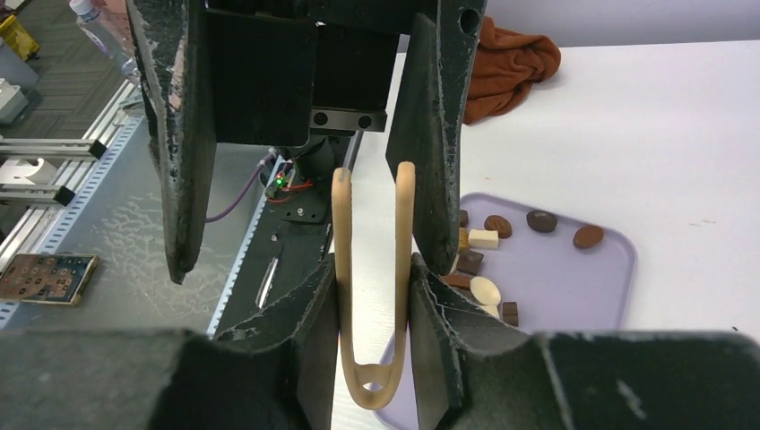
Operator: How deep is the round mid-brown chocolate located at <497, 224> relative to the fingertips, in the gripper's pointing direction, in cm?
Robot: 21.7
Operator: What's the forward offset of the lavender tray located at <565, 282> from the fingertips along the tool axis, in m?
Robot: 0.140
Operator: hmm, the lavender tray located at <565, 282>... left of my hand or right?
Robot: right
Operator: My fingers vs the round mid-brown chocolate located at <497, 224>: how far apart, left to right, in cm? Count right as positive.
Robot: 15.2
